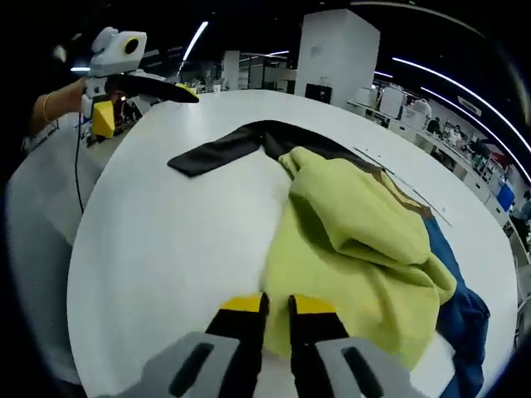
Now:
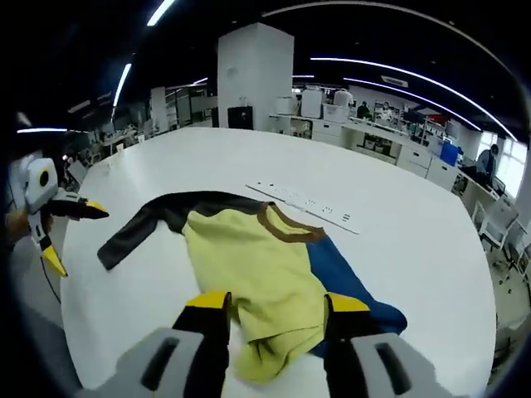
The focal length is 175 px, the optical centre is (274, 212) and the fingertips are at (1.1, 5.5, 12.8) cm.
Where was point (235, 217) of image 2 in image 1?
[352, 168]
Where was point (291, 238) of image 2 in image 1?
[407, 206]
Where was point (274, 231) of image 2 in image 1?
[392, 194]
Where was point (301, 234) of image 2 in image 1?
[414, 206]
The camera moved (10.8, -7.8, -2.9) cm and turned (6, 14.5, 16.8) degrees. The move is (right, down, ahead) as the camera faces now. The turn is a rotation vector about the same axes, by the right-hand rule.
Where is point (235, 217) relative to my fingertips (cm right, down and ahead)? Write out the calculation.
Match in image 1: (352, 168)
Lens distortion: too large to triangulate
Estimated depth ≈ 30.9 cm
Right of the camera ≈ -7.1 cm
Down from the camera ≈ 0.9 cm
Offset = (right, down, depth) - fingertips = (-7.1, 0.9, 30.9) - (1.1, 5.5, 12.8) = (-8.2, -4.6, 18.1) cm
Between the fingers? no
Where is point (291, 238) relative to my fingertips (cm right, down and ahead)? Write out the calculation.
Match in image 1: (407, 206)
Lens distortion: too large to triangulate
Estimated depth ≈ 28.5 cm
Right of the camera = (x - centre x) * depth / focal length = (291 - 274) * 28.5 / 175 = 2.8 cm
Down from the camera = (y - centre y) * depth / focal length = (238 - 212) * 28.5 / 175 = 4.2 cm
Offset = (right, down, depth) - fingertips = (2.8, 4.2, 28.5) - (1.1, 5.5, 12.8) = (1.7, -1.3, 15.7) cm
Between the fingers? no
